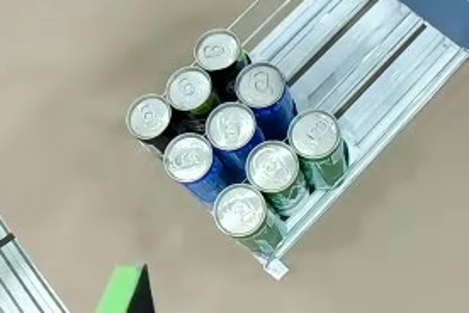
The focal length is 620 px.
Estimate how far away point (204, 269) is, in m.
0.709
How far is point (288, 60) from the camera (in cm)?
78.7
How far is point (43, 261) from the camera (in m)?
0.738
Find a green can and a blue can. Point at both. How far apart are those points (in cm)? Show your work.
Green can: at (316, 140), depth ≈ 60.2 cm
Blue can: at (192, 165), depth ≈ 60.6 cm
Difference in the image plane ≈ 12.5 cm
Depth difference = 60.6 - 60.2 = 0.4 cm
Total distance = √(difference in the image plane² + depth difference²) = √(12.5² + 0.4²) = 12.5 cm
